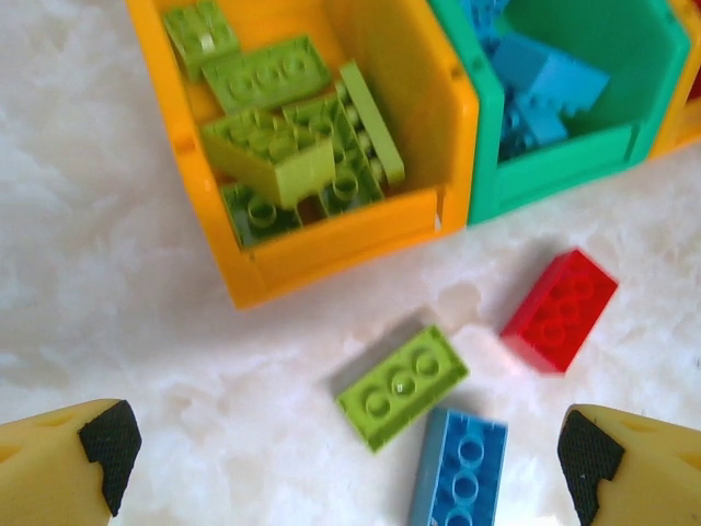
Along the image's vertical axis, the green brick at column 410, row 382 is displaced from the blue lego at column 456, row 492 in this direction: up.
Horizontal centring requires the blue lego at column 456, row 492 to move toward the left.
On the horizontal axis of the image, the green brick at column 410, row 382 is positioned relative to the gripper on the right.
